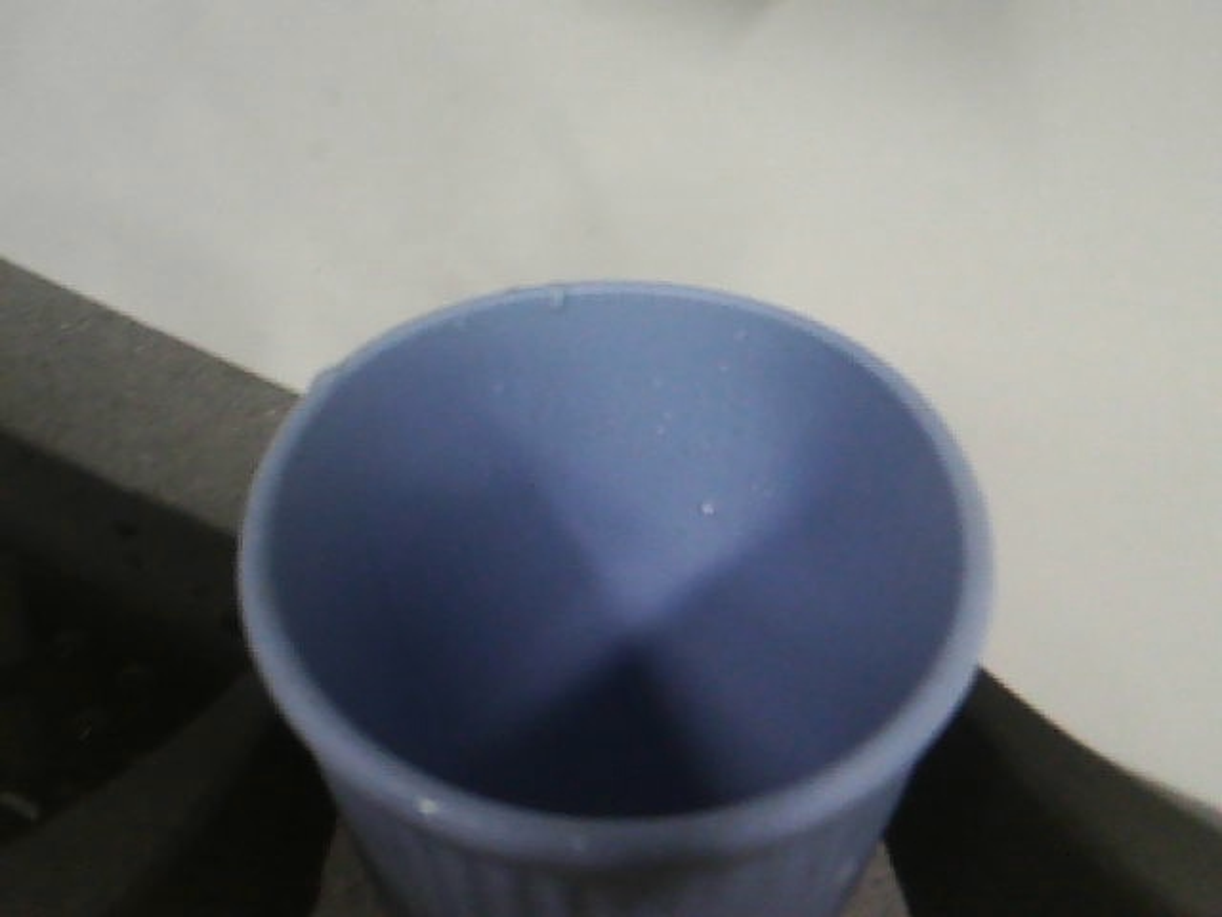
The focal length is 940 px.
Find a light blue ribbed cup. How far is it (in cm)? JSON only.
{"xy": [613, 553], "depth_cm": 15.3}
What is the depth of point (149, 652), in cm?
32.9
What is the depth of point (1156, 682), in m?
0.412
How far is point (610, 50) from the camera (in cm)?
33.0
